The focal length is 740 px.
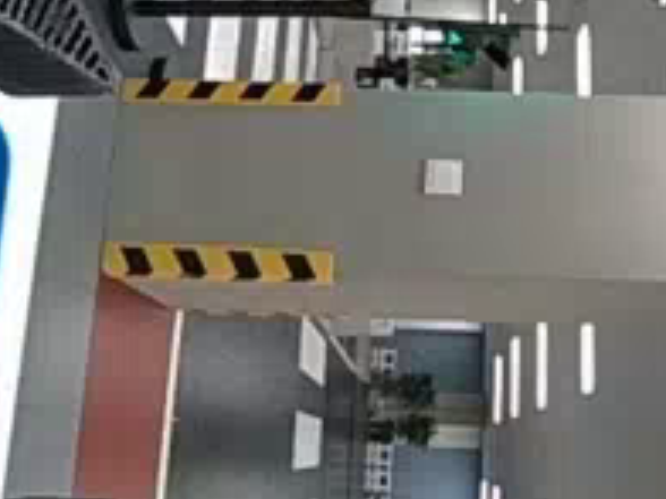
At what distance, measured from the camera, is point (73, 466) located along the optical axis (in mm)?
2453

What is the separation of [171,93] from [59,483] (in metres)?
1.40

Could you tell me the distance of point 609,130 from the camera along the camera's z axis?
99.54 inches

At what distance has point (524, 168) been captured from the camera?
2.52m

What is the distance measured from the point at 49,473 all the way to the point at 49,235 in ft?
2.40

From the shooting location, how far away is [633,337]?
519.9 centimetres

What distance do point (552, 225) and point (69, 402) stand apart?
1.69 meters

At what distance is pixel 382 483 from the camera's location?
35.348 feet

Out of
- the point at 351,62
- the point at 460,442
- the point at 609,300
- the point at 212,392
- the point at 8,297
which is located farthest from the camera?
the point at 460,442

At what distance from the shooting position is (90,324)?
100.93 inches

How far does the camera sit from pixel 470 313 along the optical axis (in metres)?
2.99

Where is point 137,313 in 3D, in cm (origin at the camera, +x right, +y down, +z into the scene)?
(-79.9, 27.1, 309.3)

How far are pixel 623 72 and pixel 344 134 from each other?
396.7cm

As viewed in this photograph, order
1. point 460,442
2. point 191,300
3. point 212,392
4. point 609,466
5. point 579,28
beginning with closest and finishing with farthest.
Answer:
point 191,300 < point 212,392 < point 609,466 < point 579,28 < point 460,442

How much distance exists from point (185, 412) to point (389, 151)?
70.46 inches

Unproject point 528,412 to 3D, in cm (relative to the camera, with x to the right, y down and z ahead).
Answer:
(240.4, 200.6, 881.9)

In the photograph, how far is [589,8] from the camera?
698.0cm

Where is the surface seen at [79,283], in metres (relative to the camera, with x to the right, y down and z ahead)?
(-0.827, 0.116, 2.482)

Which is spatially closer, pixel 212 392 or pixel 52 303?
pixel 52 303

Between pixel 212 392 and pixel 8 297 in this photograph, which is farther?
pixel 212 392

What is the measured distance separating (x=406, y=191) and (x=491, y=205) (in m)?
0.29

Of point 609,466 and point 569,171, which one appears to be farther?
point 609,466

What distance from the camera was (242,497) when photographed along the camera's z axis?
486.1cm
